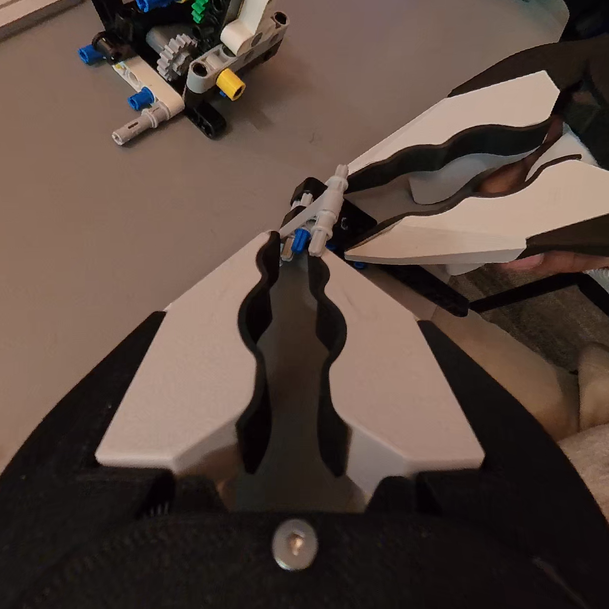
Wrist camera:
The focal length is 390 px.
Depth-wise, of pixel (153,154) and pixel (480,9), the nearer is pixel (153,154).
The distance from pixel (135,14) to pixel (480,9) is 0.301 metres.
Given pixel (469,485) and pixel (135,14), the farther one from the lens is pixel (135,14).
